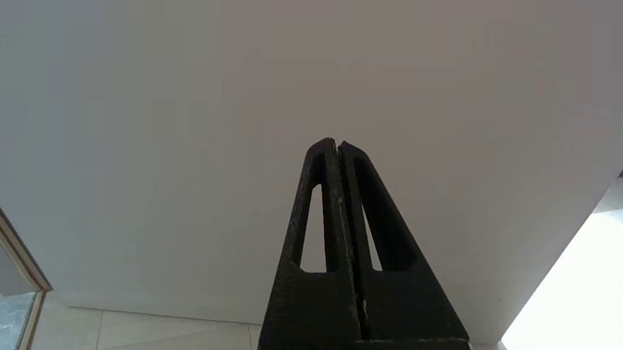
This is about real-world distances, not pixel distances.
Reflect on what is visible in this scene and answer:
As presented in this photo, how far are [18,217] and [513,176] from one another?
2.631 feet

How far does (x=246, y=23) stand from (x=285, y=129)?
144 mm

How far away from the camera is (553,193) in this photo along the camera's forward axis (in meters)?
0.547

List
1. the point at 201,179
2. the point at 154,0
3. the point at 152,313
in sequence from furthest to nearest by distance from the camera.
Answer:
the point at 152,313 > the point at 201,179 > the point at 154,0

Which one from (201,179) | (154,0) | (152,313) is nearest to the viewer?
(154,0)

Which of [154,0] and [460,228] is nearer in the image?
[154,0]

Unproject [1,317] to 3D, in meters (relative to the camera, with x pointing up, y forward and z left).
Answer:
(-0.316, 0.864, 0.688)

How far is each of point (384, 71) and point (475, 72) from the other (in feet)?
0.328

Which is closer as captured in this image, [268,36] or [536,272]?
[268,36]

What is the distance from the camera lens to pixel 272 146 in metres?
0.539

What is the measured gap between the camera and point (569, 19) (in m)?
0.401

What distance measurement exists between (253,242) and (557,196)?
0.461 meters

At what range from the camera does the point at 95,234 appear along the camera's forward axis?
70.1cm

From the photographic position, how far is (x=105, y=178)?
603 millimetres

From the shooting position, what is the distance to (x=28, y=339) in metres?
0.835

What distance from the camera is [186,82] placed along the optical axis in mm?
482

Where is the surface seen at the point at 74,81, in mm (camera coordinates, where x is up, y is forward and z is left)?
(118, 492, 299)

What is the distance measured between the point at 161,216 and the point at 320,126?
32.3 cm

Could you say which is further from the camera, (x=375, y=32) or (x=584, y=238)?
(x=584, y=238)

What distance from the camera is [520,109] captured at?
470 mm

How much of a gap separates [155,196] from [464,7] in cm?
50.0

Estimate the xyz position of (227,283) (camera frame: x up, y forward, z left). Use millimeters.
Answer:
(-212, 770, 164)

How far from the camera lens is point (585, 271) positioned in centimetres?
103.6
